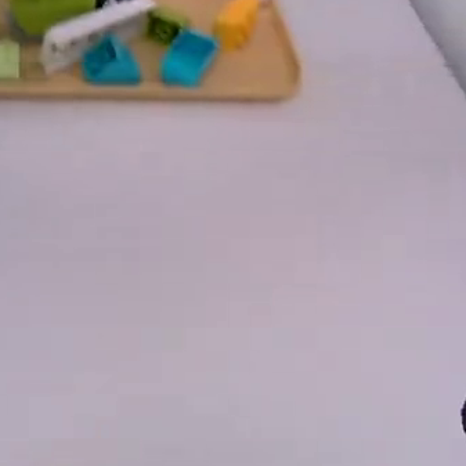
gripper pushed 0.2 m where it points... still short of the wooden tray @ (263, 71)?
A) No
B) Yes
B) Yes
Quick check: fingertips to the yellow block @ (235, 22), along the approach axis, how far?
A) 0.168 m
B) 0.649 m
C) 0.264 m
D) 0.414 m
D) 0.414 m
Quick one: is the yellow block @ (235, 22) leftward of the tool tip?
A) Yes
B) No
B) No
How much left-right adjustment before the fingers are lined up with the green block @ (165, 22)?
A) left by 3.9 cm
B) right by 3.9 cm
A) left by 3.9 cm
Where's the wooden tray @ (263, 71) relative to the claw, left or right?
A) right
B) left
A) right
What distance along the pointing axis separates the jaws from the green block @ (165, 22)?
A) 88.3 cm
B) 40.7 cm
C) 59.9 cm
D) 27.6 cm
B) 40.7 cm
